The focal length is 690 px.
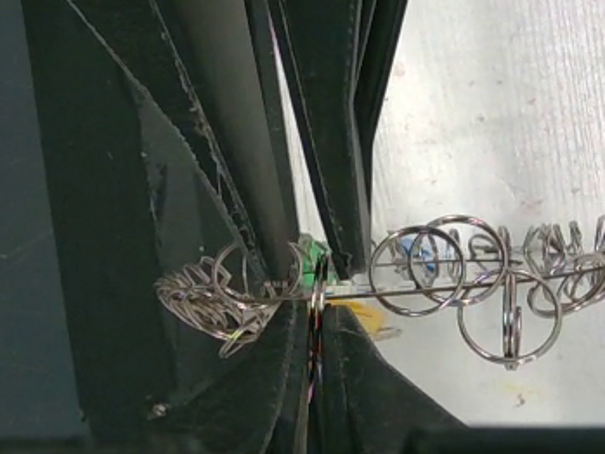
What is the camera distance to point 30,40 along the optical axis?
0.430 m

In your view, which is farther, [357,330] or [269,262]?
[269,262]

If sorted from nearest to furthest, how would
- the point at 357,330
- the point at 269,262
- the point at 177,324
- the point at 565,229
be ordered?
the point at 357,330 → the point at 269,262 → the point at 565,229 → the point at 177,324

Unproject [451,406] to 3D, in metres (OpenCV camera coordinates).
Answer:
(0.080, 0.096, 0.363)

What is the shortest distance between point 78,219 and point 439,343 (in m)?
0.229

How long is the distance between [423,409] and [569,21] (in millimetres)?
310

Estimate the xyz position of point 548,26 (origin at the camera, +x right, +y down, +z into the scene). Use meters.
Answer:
(0.126, -0.102, 0.343)

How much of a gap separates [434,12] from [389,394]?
0.308 metres

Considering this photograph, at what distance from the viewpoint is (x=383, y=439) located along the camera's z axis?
0.073 meters

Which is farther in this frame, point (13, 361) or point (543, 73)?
point (13, 361)

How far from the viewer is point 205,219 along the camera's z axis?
400 millimetres

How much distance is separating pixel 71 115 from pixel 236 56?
1.024ft

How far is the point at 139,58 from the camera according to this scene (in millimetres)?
116

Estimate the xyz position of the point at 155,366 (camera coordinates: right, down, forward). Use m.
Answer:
(-0.088, 0.084, 0.411)

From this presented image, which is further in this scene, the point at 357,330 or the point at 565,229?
the point at 565,229

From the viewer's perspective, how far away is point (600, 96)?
1.106ft

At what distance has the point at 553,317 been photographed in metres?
0.340

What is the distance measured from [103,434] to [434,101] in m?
0.280

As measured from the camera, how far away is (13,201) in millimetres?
438

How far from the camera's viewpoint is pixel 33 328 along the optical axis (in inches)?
17.17

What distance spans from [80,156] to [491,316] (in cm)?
26.0

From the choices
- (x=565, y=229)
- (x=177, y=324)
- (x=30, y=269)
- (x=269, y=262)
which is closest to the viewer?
(x=269, y=262)

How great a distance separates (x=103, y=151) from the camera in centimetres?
41.7
